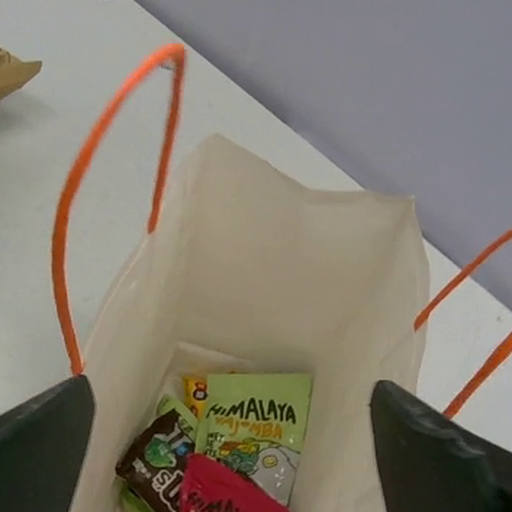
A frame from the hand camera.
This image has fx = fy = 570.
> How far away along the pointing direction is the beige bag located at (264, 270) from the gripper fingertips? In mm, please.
166
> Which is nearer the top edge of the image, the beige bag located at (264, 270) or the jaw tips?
the beige bag located at (264, 270)
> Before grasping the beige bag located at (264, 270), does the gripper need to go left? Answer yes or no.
no
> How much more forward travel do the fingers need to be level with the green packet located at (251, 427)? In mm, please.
131
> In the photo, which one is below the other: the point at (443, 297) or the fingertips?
the fingertips
